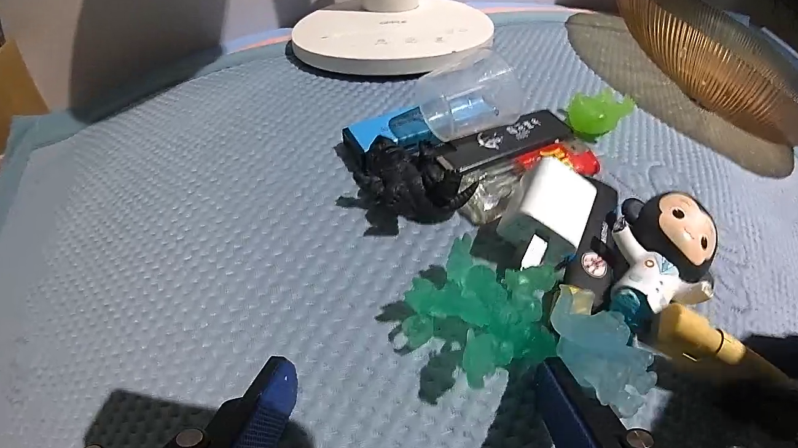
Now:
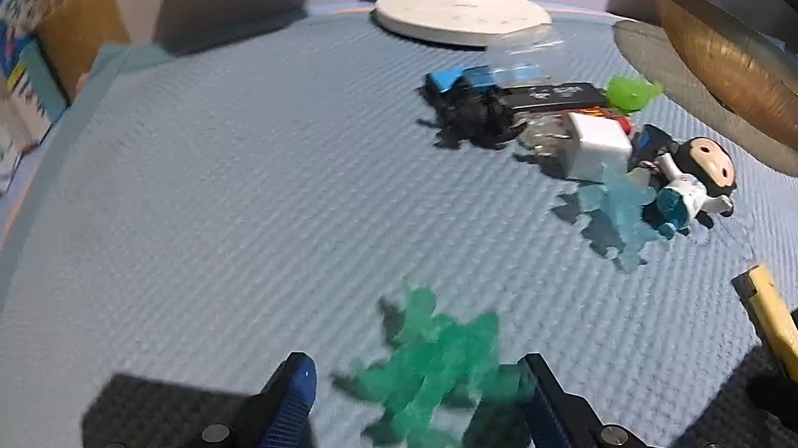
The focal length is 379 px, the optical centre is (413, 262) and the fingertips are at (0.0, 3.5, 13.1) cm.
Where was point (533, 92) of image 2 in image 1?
[482, 140]
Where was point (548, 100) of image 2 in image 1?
[501, 148]
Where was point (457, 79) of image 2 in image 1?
[379, 137]
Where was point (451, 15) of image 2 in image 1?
[376, 37]
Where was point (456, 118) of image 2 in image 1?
[383, 191]
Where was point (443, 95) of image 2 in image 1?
[365, 159]
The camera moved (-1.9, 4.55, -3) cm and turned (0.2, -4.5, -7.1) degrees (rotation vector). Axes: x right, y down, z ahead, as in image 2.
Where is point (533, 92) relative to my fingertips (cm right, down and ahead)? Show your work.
Same point in image 1: (482, 140)
Lens distortion: too large to triangulate
Estimated depth ≈ 19.8 cm
Right of the camera ≈ 7.0 cm
Down from the camera ≈ -10.0 cm
Offset = (right, down, depth) − fingertips = (7.0, -10.0, 19.8) − (0.0, 3.5, 13.1) = (7.0, -13.5, 6.7) cm
Between the fingers? no
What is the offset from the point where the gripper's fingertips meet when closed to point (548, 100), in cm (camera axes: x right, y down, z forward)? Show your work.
Same point in image 1: (501, 148)
Lens distortion: too large to triangulate
Estimated depth ≈ 19.4 cm
Right of the camera ≈ 7.8 cm
Down from the camera ≈ -9.3 cm
Offset = (right, down, depth) − fingertips = (7.8, -9.3, 19.4) − (0.0, 3.5, 13.1) = (7.8, -12.8, 6.3) cm
Between the fingers? no
